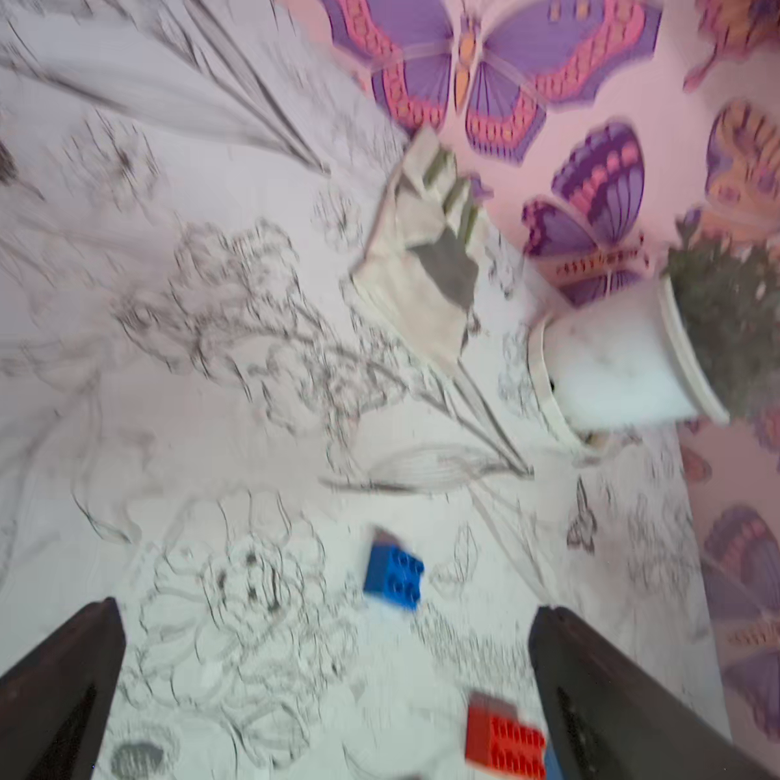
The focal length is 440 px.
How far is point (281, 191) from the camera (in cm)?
34.1
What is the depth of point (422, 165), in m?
0.465
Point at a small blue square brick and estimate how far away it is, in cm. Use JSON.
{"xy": [396, 570], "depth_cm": 28.7}
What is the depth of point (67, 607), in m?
0.191
